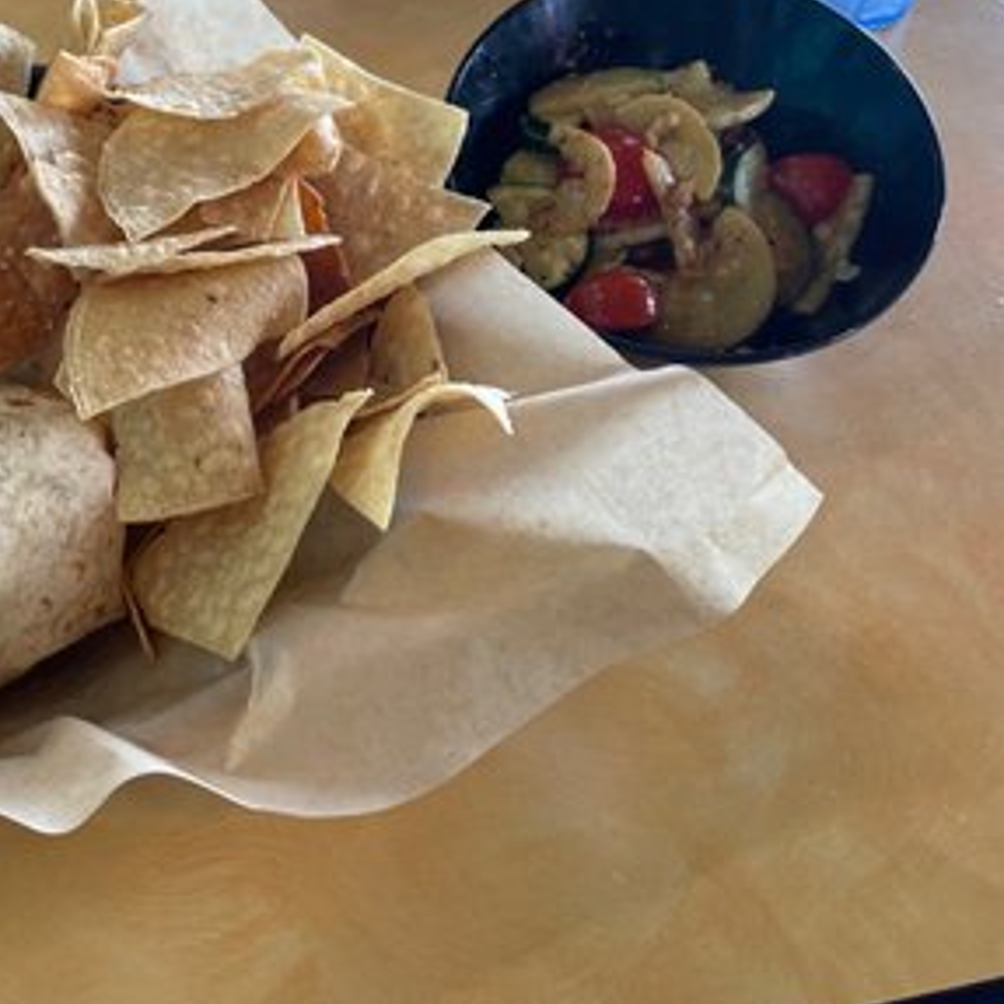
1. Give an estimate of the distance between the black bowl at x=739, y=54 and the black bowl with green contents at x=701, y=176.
5.9 centimetres.
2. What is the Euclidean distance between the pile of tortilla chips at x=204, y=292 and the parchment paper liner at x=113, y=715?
10.5 centimetres.
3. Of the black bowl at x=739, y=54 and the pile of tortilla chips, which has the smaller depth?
The pile of tortilla chips.
